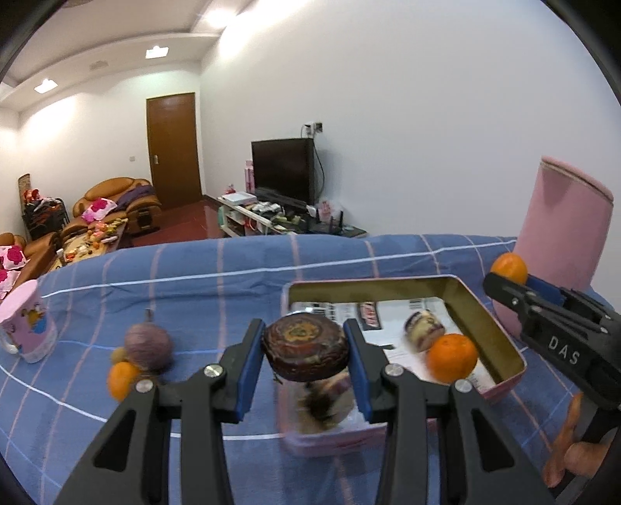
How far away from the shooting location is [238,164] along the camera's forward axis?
2.587 m

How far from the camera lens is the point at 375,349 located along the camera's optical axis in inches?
3.55

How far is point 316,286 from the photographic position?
23.6cm

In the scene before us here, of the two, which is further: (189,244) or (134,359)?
(189,244)

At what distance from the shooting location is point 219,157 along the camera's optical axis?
3036 mm

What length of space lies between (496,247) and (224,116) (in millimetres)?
3289

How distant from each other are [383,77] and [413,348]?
1.338 metres

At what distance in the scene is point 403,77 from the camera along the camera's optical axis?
2.744 feet

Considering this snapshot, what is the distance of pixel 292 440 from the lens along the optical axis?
0.108m

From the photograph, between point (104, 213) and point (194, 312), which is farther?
point (104, 213)

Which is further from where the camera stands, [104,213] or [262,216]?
[104,213]

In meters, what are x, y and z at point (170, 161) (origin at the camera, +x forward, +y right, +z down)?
(3.386, -2.322, -1.811)

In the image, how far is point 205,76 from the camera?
9.126 feet

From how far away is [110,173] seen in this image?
8.902 feet

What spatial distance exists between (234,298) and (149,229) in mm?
3178

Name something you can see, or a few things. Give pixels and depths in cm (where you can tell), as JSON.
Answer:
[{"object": "purple fruit", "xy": [148, 346], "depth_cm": 16.6}, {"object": "pink tin tray", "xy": [505, 342]}, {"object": "blue checked cloth", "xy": [233, 280], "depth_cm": 25.9}, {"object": "pink cartoon mug", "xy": [27, 326]}, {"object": "purple-white fruit", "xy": [423, 330], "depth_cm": 19.4}, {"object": "small orange", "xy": [121, 379], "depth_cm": 13.9}]

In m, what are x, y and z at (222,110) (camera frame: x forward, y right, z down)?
(2.550, -1.085, -2.073)

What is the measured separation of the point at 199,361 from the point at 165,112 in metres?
4.469
